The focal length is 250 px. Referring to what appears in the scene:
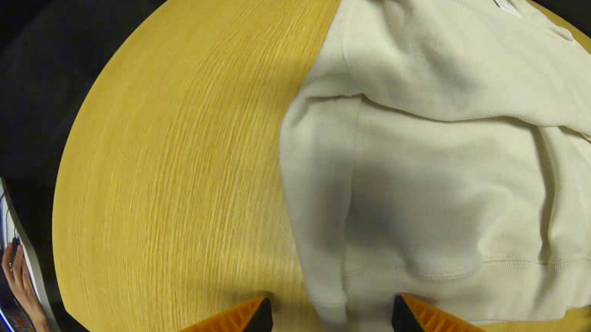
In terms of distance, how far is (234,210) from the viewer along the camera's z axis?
0.153 m

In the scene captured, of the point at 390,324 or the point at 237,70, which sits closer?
the point at 390,324

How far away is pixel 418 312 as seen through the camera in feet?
0.314

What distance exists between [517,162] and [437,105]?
7.3 cm

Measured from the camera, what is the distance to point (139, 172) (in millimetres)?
170

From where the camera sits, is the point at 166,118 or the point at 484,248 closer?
the point at 484,248

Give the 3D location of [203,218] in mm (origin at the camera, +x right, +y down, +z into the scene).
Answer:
(-63, 37, 155)

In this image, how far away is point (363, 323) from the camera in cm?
12.5

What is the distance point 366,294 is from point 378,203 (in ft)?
0.213

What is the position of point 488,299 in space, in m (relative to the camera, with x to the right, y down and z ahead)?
(0.128, 0.098, 0.105)

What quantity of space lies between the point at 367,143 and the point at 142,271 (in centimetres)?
20.0

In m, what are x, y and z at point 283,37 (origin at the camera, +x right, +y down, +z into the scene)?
(-0.014, -0.118, 0.175)

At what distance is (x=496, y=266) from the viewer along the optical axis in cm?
11.0

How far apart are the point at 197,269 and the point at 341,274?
0.099m

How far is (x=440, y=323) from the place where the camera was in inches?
3.12

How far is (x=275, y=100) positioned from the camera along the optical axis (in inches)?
6.43

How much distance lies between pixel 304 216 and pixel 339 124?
0.064 m

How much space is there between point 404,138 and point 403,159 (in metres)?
0.015

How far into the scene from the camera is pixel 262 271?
0.143m

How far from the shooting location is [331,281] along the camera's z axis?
12.9 cm
